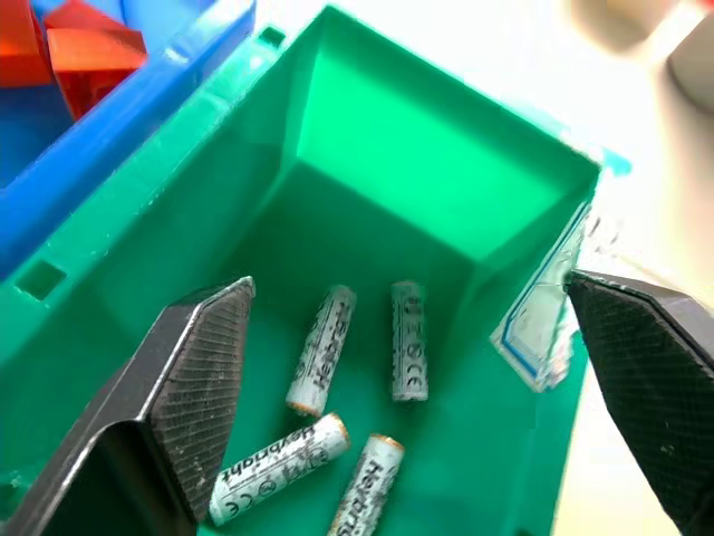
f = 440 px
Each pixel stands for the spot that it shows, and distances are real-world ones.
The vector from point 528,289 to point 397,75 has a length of 9 centimeters.
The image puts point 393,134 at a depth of 19 centimeters.
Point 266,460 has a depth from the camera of 16 centimeters.
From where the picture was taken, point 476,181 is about 19 centimeters away.
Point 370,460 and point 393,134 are 13 centimeters apart.
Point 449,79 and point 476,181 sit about 5 centimeters from each other.
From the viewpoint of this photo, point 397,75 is 16 centimeters away.
